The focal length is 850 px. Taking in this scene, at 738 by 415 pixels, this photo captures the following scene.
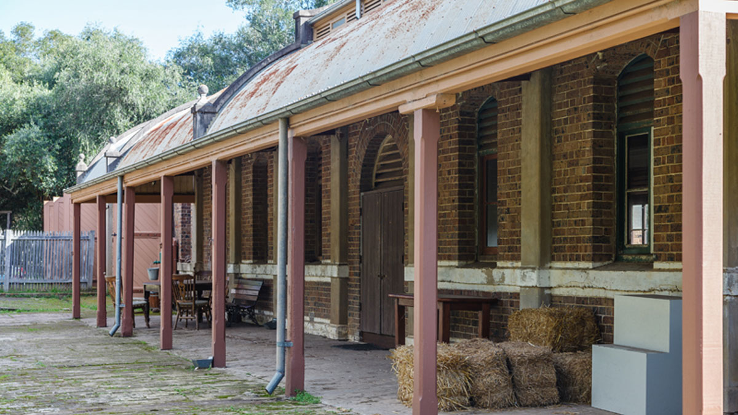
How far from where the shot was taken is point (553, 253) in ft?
28.7

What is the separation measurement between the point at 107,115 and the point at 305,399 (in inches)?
979

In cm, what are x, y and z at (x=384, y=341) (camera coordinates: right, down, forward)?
(23, 193, 1225)

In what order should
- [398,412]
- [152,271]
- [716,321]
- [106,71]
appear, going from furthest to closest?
[106,71], [152,271], [398,412], [716,321]

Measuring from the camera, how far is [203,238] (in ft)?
64.5

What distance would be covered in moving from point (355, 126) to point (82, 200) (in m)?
7.39

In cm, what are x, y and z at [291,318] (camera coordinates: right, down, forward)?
(-77, 111, 846)

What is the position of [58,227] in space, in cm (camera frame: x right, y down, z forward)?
(-1035, 68, 2834)

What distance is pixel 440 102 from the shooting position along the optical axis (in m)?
6.24

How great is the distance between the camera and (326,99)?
7527 mm

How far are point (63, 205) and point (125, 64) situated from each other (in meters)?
5.79

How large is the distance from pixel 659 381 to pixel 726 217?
1398mm

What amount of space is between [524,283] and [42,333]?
9.72 m

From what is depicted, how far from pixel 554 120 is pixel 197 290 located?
9.23 metres

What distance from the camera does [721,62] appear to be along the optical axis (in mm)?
4004

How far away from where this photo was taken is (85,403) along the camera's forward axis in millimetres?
7957

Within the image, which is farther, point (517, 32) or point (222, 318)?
point (222, 318)

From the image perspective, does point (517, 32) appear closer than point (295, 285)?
Yes

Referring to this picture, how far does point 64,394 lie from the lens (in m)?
8.51

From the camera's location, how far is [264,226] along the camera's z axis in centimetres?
1700

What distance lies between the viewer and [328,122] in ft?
25.5

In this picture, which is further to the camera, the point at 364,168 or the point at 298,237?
the point at 364,168

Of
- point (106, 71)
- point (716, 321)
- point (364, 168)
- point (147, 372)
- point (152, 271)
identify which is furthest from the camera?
point (106, 71)
